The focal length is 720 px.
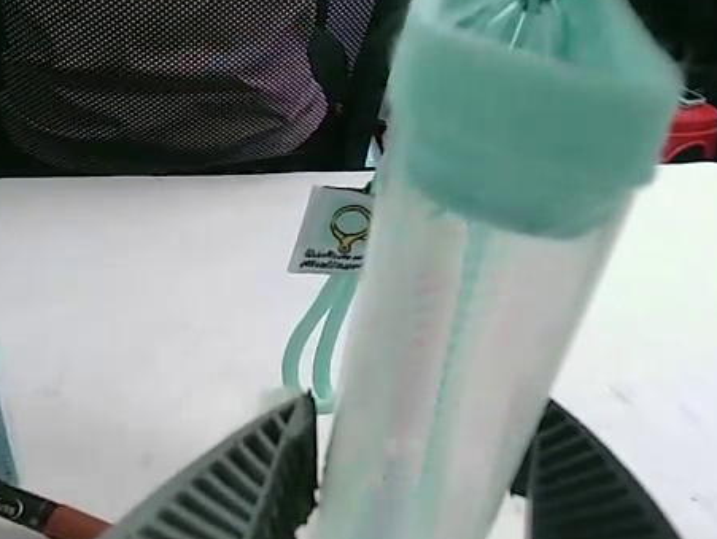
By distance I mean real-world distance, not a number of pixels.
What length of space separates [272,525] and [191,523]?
1.2cm

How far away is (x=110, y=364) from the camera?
0.339 meters

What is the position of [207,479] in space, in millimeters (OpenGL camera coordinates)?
(-22, -30, -103)

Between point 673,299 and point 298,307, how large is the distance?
0.733 feet

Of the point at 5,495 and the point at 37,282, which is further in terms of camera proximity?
the point at 37,282

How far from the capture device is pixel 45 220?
0.437m

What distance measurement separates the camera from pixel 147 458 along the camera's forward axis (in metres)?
0.294

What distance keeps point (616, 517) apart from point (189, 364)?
0.887 ft

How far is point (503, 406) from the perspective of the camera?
101mm

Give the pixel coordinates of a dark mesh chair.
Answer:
(151,32)

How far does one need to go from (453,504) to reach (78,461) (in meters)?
0.226

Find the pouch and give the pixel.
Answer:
[517, 127]

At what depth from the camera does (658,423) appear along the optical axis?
13.29 inches

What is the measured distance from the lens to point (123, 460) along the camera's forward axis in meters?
0.293

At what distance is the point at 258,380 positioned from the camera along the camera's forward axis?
0.334m

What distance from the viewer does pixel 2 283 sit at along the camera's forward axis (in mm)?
385

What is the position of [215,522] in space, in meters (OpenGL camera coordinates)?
(-0.019, -0.034, -0.096)

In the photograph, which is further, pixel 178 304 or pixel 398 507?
pixel 178 304

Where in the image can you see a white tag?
[342,232]

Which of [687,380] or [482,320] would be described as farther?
[687,380]
